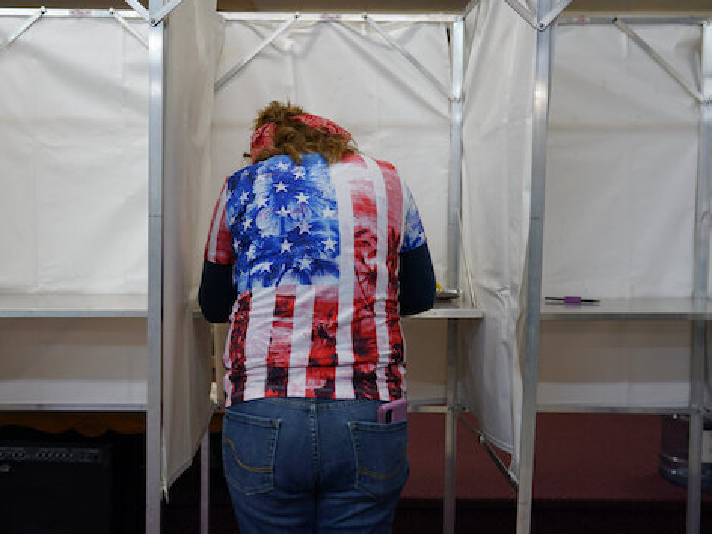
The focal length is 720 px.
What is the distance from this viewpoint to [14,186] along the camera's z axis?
2.15 metres

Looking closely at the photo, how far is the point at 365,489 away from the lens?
4.19 feet

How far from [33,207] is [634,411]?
200 cm

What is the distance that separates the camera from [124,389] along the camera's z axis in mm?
2247

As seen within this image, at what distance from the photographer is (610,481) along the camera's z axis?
11.6ft

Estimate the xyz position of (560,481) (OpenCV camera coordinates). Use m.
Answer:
(0.98, 1.03, 3.52)

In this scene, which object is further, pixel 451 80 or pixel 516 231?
pixel 451 80

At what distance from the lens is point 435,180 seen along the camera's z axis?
2.31 meters

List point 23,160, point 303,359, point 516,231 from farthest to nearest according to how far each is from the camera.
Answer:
point 23,160 → point 516,231 → point 303,359

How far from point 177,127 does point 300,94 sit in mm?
757

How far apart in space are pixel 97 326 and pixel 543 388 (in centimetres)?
144

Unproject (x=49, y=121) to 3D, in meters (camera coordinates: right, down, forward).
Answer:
(-0.95, -0.45, 2.15)

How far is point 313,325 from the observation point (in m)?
1.28

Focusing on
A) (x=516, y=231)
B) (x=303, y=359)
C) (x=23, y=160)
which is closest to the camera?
(x=303, y=359)

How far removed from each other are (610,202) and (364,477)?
1.41m

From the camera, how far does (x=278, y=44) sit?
2.23m

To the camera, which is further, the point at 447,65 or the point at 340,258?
the point at 447,65

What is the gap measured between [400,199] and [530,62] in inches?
22.0

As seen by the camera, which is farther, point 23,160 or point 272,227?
point 23,160

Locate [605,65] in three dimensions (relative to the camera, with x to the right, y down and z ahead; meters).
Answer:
(0.77, -0.62, 2.27)

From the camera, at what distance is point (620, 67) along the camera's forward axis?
2.27 m

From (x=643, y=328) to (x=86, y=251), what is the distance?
1.77 meters

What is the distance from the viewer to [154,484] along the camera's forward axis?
147cm
